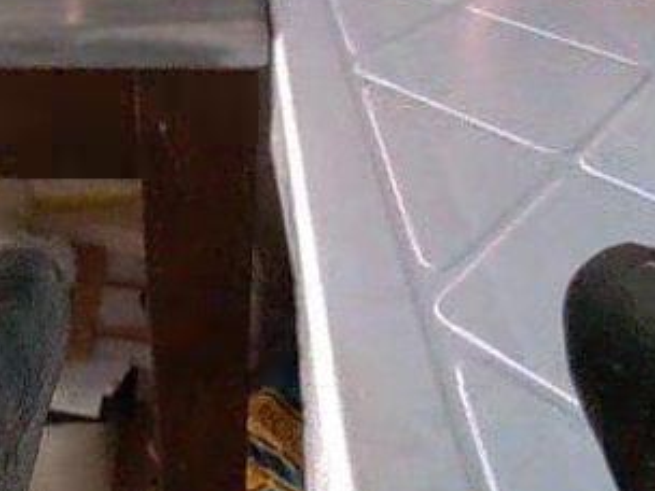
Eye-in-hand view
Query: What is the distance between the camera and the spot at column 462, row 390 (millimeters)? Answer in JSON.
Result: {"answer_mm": 207}
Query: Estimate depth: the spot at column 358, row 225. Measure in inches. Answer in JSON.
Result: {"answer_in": 10.4}
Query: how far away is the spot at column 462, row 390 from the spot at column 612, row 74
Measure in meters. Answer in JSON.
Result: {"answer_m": 0.218}
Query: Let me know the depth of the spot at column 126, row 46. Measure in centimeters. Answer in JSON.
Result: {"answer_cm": 38.6}
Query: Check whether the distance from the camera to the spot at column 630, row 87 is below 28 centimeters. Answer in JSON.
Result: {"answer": false}
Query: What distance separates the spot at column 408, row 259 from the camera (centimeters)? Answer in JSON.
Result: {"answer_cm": 25.1}
